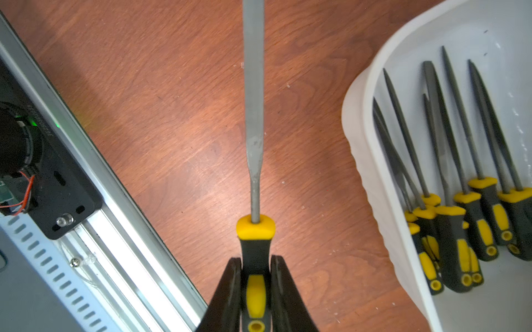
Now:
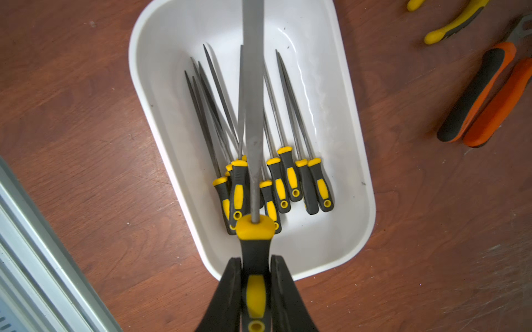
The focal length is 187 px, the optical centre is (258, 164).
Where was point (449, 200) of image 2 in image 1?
out of view
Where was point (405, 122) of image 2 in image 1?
out of view
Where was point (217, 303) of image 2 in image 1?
on the gripper
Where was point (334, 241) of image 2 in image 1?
out of view
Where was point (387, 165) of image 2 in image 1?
out of view
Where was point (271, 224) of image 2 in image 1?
moved
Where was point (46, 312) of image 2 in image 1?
out of view
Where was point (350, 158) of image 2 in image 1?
out of view
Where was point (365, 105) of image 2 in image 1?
out of view
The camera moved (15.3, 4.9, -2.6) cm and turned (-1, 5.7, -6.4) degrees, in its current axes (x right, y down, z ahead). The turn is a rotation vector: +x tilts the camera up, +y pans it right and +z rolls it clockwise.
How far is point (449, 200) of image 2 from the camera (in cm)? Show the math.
Match in image 1: out of view, so can't triangulate
Depth by eye ≈ 24.3 cm
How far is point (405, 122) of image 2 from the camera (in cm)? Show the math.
Match in image 1: out of view, so can't triangulate
Depth by eye ≈ 22.1 cm
